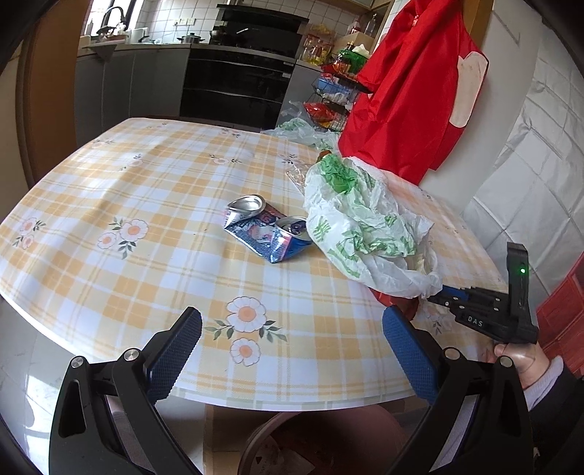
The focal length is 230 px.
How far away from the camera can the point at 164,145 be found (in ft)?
1.280

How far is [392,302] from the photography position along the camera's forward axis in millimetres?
233

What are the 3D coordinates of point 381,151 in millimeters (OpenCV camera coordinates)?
(279, -278, 604)

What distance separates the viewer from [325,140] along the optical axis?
1148mm

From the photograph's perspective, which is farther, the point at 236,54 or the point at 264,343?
the point at 236,54

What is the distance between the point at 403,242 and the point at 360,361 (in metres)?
0.135

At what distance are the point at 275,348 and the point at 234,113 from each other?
2.012m

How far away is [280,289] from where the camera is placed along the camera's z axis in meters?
0.239

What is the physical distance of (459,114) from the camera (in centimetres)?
44.1

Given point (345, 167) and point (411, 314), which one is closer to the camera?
point (411, 314)

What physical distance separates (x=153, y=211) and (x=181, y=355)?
23.9cm

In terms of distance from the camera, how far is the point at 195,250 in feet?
0.783

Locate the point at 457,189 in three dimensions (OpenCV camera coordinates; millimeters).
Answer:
(653, -206, 679)

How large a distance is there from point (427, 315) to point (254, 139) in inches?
21.00

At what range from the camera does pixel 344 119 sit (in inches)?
48.61

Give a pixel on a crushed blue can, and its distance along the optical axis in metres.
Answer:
(265,228), 0.285 metres

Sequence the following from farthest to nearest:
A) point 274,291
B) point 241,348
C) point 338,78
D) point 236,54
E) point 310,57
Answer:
point 310,57 > point 236,54 > point 338,78 > point 274,291 > point 241,348

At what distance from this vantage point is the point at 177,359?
0.077m
